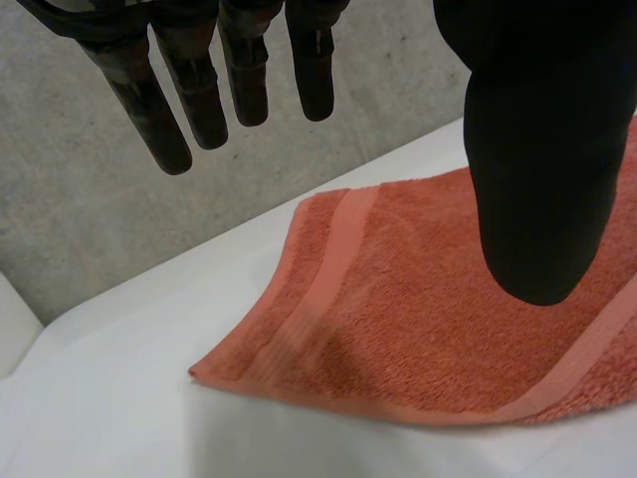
How far does the camera sit from pixel column 74, row 194, in cm? 54.3 cm.
Which sits in front relative to the camera, pixel column 318, row 385 or pixel column 415, row 112? Pixel column 318, row 385.
Is pixel column 376, row 409 farther from the camera than pixel column 13, row 296, or is it the other way around? Pixel column 13, row 296.
Please give distance of pixel column 415, row 112 from pixel column 227, row 219. I need it in cm. 38.4 cm.
I'm checking: pixel column 44, row 315 further than 30 cm from the camera? True or false? True.
Estimate the camera's range to pixel column 227, row 219. I need it in cm. 62.7 cm.
What's the length of the vector from pixel column 13, row 296 to pixel column 74, row 194, in cm? 15.6 cm.
